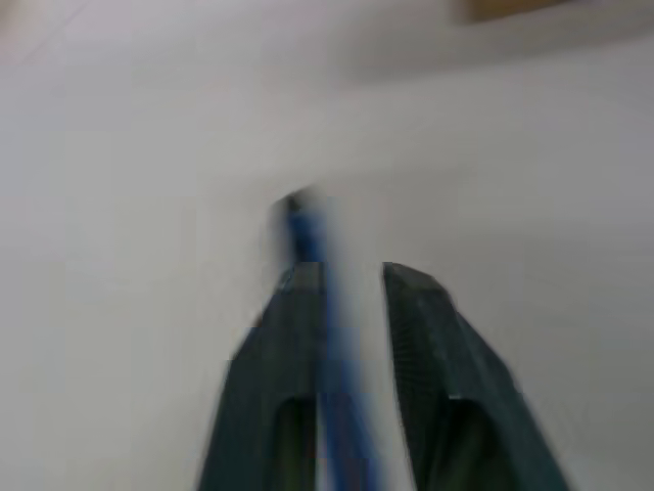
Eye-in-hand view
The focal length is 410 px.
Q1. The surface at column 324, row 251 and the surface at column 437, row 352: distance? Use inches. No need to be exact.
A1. Roughly 3 inches

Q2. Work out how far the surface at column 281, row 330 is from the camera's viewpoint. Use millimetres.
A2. Roughly 69 millimetres

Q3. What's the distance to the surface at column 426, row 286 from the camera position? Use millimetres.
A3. Roughly 80 millimetres

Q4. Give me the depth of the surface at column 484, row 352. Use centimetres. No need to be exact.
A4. Roughly 7 centimetres

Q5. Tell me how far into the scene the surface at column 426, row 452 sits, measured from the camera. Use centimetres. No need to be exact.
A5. Roughly 7 centimetres

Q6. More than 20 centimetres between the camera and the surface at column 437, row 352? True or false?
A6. False

